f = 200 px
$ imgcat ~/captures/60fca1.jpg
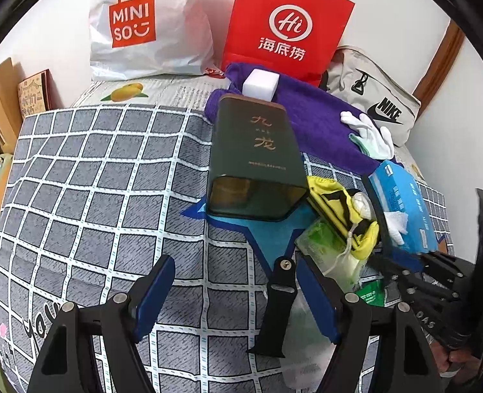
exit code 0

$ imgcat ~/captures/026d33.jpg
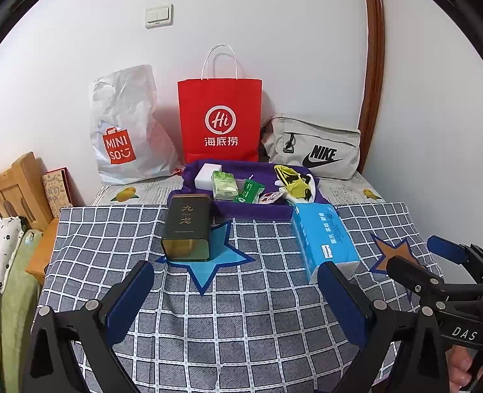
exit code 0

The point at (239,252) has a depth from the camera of 353 millimeters.
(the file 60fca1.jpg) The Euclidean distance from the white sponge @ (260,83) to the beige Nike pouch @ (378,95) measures 318 millimeters.
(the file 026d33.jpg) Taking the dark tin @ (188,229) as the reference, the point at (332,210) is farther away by 62 millimeters.
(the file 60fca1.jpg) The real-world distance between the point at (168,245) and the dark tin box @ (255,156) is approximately 101 millimeters.
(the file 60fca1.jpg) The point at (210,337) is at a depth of 117 millimeters.
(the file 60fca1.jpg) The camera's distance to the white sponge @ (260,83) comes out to 291 millimeters.
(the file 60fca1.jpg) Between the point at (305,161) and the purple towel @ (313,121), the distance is 122 millimeters.
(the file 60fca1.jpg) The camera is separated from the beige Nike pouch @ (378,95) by 354 millimeters.
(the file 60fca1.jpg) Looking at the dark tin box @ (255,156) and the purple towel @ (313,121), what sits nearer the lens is the dark tin box.
